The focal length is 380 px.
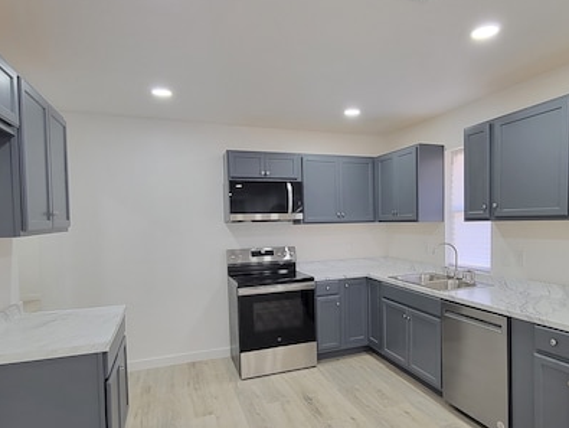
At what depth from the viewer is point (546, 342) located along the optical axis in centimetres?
202

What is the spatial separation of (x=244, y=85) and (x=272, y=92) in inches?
11.0

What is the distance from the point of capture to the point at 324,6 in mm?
2054

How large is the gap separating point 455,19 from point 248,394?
10.6 feet

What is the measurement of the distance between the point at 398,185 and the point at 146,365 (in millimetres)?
3346

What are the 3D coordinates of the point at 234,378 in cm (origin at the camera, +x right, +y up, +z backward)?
(-48, -163, -368)

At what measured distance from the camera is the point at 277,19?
220cm

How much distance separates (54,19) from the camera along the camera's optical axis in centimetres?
226

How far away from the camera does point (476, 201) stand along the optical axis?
3.06 m

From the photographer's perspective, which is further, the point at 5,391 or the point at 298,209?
the point at 298,209

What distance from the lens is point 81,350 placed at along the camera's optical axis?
1.97 m

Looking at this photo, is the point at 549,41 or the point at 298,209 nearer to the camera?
the point at 549,41

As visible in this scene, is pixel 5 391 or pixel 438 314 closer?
pixel 5 391

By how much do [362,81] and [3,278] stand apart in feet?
9.48

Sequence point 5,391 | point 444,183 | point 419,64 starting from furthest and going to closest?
point 444,183 > point 419,64 > point 5,391

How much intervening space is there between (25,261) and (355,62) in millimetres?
4066

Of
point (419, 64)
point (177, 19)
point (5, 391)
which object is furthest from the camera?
point (419, 64)

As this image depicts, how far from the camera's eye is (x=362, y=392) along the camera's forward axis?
3189 millimetres

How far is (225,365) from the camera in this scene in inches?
159

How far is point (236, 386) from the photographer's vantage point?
11.4ft

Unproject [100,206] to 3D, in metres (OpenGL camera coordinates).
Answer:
(-1.83, 0.05, -4.04)

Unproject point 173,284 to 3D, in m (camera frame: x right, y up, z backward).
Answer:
(-1.18, -0.79, -4.21)

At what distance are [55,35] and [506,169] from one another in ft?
10.2
